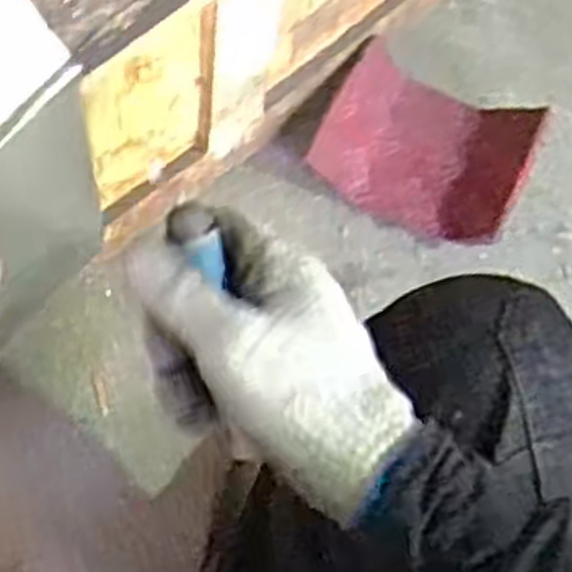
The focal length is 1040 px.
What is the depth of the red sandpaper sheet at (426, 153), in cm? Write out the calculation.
Endpoints: (324, 111), (518, 189)
Physical span ≈ 20.8 cm
Apparent span = √((518 - 324)² + (189 - 111)²) = 209 px
Depth = focal length · physical span / apparent span = 1040 · 20.8 / 209 = 103.5 cm
